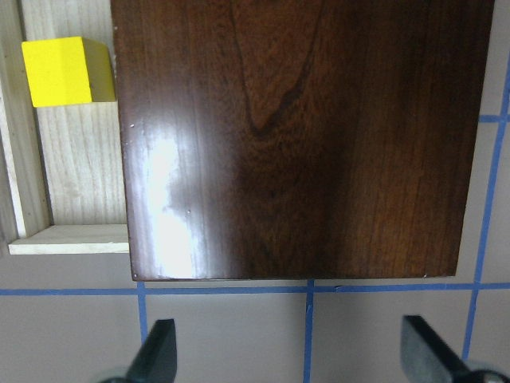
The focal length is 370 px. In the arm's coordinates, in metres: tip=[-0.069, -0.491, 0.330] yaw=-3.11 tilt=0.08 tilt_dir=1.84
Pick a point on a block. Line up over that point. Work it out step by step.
Block: at (68, 68)
Spot straight below the gripper: (270, 235)
Gap right in the picture ≈ -0.155 m
Gap up in the picture ≈ 0.131 m
Picture right, in the arm's axes = (cos(yaw), sin(yaw)) = (cos(-3.11), sin(-3.11)) = (-1.000, -0.032)
Picture up, in the arm's axes = (-sin(yaw), cos(yaw)) = (0.032, -1.000)
Move = gap right × picture right + gap up × picture up = -0.155 × (-1.000, -0.032) + 0.131 × (0.032, -1.000) = (0.159, -0.126) m
Target = tip + move = (-0.069, -0.491) + (0.159, -0.126) = (0.090, -0.617) m
Distance to move = √(0.159² + (-0.126)²) = 0.203 m
Already lined up (within 0.02 m)? 0.203 ≥ 0.02, so no
